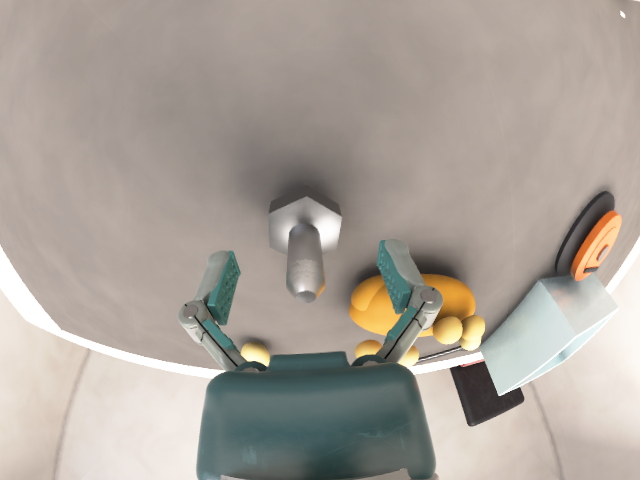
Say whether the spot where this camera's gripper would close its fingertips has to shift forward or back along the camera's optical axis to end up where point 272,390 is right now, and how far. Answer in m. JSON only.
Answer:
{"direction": "back", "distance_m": 0.070}

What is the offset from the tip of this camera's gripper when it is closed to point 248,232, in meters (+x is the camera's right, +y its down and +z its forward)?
(-0.040, -0.013, 0.035)

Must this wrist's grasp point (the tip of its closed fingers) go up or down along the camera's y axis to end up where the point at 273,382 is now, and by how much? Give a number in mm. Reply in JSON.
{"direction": "down", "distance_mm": 27}

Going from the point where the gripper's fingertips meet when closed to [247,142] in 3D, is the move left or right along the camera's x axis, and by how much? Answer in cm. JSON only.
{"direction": "left", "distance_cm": 3.2}

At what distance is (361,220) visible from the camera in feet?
0.508

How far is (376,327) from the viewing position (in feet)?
0.555

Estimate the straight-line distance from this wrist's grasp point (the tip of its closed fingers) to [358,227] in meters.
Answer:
0.052

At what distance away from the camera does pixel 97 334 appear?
24.8cm

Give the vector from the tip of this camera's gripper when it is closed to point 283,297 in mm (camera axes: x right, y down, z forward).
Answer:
(-24, 39, 77)

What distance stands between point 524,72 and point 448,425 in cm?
213.3

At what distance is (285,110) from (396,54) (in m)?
0.064

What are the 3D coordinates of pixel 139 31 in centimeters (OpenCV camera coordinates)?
(-9.5, -10.9, 6.9)

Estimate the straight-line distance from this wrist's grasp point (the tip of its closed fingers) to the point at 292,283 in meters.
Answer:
0.029

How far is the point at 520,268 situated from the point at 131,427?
7.307 feet

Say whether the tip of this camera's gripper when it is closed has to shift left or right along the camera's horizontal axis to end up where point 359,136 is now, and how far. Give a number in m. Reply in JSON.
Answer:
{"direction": "right", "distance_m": 0.027}

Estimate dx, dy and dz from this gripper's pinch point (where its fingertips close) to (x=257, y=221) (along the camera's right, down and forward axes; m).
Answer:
(-0.033, -0.020, 0.030)

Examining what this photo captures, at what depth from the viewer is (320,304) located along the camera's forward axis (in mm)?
205

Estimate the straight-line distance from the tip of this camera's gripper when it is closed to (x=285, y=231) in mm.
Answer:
16

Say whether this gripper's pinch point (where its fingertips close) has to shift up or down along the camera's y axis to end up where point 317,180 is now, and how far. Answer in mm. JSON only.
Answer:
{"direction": "up", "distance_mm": 42}

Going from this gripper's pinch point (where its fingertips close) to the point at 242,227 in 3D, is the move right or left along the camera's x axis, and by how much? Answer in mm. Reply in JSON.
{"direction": "left", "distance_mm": 43}
